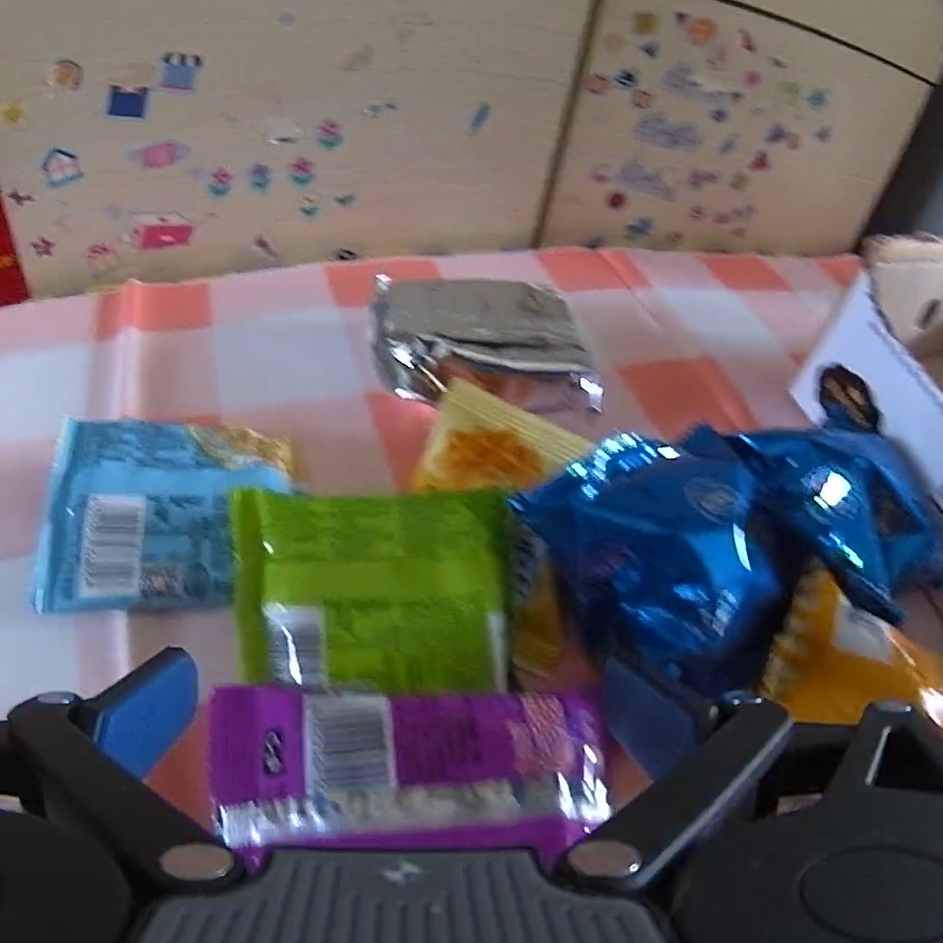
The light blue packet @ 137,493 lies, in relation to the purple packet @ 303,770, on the left side of it in the image.
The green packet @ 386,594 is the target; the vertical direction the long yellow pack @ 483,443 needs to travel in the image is down.
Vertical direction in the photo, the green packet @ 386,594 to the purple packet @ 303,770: down.
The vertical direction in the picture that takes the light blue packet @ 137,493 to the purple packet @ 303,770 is down.
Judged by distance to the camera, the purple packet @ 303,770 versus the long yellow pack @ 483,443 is closer.
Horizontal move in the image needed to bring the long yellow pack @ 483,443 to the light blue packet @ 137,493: left.
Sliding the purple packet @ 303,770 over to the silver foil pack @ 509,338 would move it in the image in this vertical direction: up.
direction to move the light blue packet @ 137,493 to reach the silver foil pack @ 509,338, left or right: right
